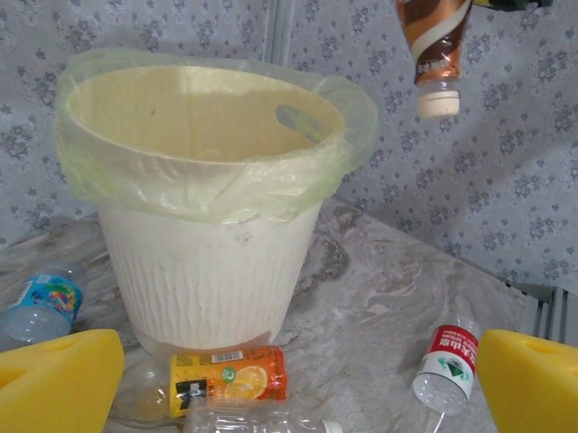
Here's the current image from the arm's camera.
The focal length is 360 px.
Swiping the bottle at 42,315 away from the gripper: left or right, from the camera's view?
Left.
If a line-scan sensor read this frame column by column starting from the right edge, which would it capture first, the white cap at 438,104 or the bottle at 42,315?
The white cap.
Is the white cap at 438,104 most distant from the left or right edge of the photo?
Left.
